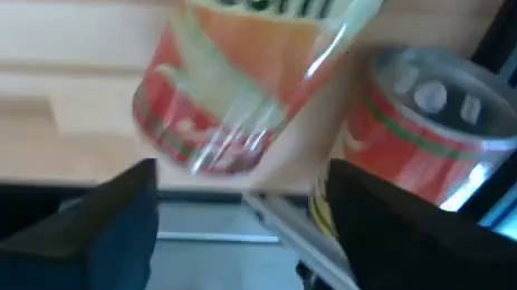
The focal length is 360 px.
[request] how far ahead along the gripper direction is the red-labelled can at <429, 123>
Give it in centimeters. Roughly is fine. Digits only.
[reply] 4
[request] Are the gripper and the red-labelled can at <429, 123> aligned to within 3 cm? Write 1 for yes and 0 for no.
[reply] 0
